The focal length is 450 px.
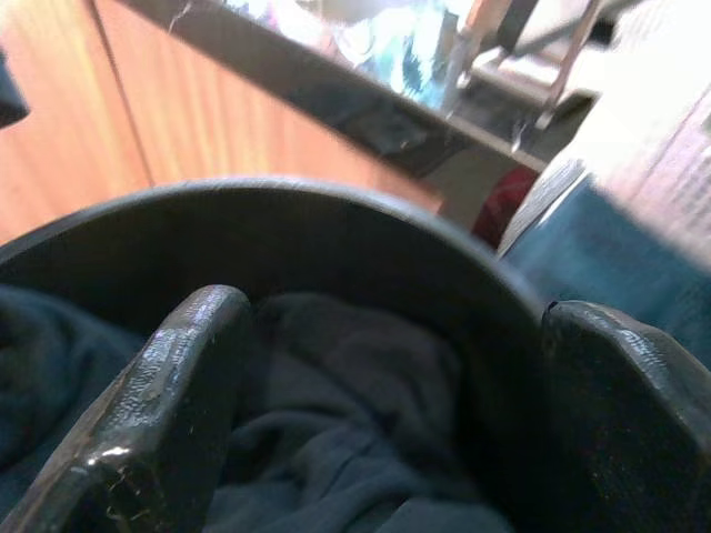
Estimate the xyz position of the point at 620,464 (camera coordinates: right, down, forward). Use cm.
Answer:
(4.3, 3.3, 7.4)

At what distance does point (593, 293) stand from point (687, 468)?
1.006 feet

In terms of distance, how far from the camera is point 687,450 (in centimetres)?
6.0

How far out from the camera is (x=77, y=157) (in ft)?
3.254

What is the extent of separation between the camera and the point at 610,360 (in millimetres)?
76

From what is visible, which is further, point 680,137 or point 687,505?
point 680,137

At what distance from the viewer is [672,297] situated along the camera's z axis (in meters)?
0.286

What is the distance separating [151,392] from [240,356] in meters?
0.029

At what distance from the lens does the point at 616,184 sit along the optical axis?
0.948 ft

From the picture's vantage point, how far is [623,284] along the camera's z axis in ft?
1.028

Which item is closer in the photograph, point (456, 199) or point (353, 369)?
point (353, 369)

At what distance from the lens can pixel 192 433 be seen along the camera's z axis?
0.067 m

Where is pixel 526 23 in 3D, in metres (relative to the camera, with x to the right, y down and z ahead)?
(0.145, -0.210, 0.391)

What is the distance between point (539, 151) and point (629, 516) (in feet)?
1.432

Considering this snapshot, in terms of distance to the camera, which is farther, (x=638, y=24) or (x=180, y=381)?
(x=638, y=24)

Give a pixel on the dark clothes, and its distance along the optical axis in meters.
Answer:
[333,444], 0.189 meters

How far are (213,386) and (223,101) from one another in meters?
0.757

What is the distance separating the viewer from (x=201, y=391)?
0.229ft
